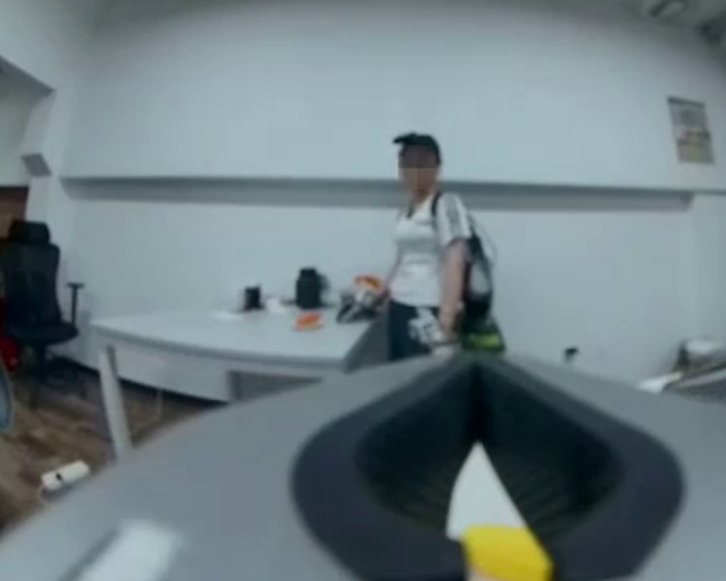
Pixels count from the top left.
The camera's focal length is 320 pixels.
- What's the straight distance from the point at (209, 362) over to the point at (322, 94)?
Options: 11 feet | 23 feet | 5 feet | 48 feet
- 5 feet
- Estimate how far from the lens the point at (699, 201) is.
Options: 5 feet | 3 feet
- 5 feet
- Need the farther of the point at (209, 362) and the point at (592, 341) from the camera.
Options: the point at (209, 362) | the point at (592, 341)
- the point at (592, 341)
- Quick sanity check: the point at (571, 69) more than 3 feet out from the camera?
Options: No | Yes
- Yes
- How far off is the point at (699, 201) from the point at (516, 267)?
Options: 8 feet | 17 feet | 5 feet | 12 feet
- 5 feet
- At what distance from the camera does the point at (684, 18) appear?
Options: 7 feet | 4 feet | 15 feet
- 4 feet
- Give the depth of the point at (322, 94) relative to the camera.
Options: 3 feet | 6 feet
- 6 feet
